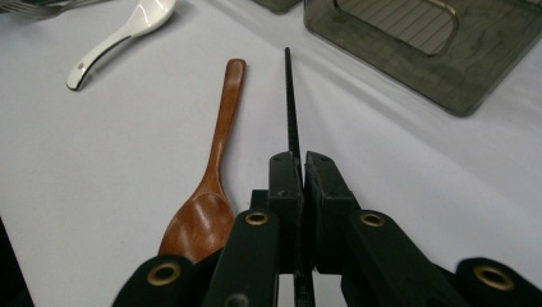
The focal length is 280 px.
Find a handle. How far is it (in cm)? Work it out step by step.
Location: (76, 77)
Edge pixels: (68, 87), (123, 28)
Apparent size = √((123 − 68)² + (87 − 28)²) = 81 px
Physical size ≈ 7.1 cm
Depth = focal length × physical size ÷ apparent size = 280 × 7.1 ÷ 81 = 24.5 cm
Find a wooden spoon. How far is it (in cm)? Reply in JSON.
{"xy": [198, 229], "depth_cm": 14.9}
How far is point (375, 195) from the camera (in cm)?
15.9
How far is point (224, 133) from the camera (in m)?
0.185
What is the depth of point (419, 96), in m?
0.191
